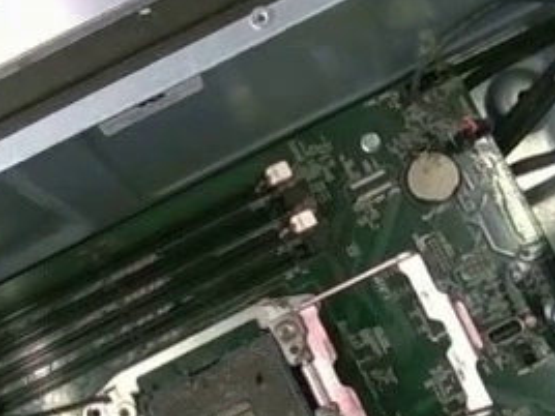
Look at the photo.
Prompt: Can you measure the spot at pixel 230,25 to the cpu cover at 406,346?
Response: Around 17.7 centimeters.

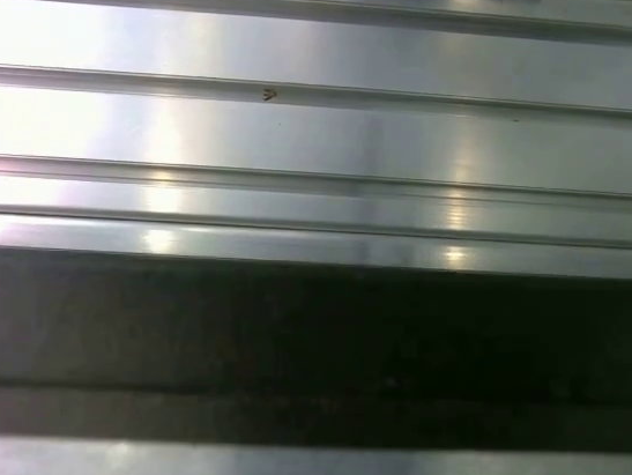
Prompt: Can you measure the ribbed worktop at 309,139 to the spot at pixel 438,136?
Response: Around 5.9 centimeters.

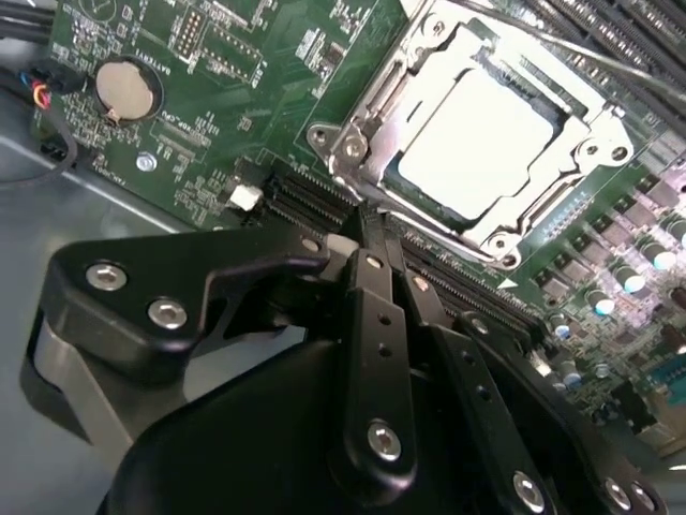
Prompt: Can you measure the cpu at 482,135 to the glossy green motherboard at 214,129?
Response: Around 9.7 centimeters.

